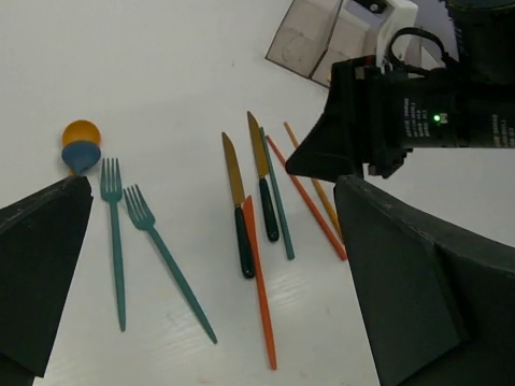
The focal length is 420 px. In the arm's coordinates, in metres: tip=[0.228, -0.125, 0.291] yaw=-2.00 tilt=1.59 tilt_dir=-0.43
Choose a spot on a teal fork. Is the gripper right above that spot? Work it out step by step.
Teal fork: at (142, 217)
Going straight down, the gripper lands at: (128, 365)
Error right in the image: about -0.006 m (as if seen from straight overhead; perspective puts the point's pixel right of the landing spot)
Error up in the image: about 0.140 m
Image right, in the arm's axes = (cos(yaw), sin(yaw)) = (cos(-2.00), sin(-2.00)) = (-0.416, -0.909)
Image up, in the arm's axes = (-sin(yaw), cos(yaw)) = (0.909, -0.416)
Move = error right * image right + error up * image up = -0.006 * (-0.416, -0.909) + 0.140 * (0.909, -0.416) = (0.130, -0.053) m
New position = tip + move = (0.228, -0.125) + (0.130, -0.053) = (0.358, -0.178) m
Distance to move = sqrt(0.130^2 + (-0.053)^2) = 0.140 m
Lined up (within 0.02 m)? 0.140 >= 0.02, so no
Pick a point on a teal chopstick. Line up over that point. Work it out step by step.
Teal chopstick: at (273, 180)
Going straight down, the gripper lands at: (128, 365)
Error right in the image: about 0.149 m
Error up in the image: about 0.217 m
Image right, in the arm's axes = (cos(yaw), sin(yaw)) = (cos(-2.00), sin(-2.00)) = (-0.416, -0.909)
Image up, in the arm's axes = (-sin(yaw), cos(yaw)) = (0.909, -0.416)
Move = error right * image right + error up * image up = 0.149 * (-0.416, -0.909) + 0.217 * (0.909, -0.416) = (0.135, -0.226) m
New position = tip + move = (0.228, -0.125) + (0.135, -0.226) = (0.363, -0.351) m
Distance to move = sqrt(0.135^2 + (-0.226)^2) = 0.263 m
Lined up to begin with (within 0.02 m)? 0.263 >= 0.02, so no
